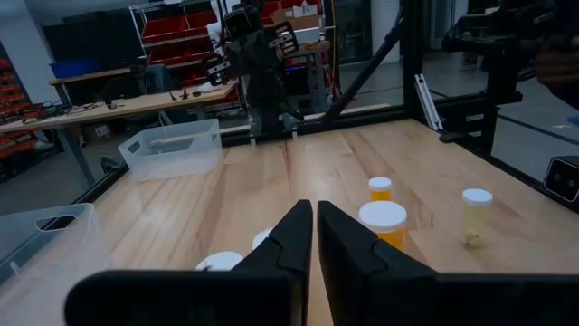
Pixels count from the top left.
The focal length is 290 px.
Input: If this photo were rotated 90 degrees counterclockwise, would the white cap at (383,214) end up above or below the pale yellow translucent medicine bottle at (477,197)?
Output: below
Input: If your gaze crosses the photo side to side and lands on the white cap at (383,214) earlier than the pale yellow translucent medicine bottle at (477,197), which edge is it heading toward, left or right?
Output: right
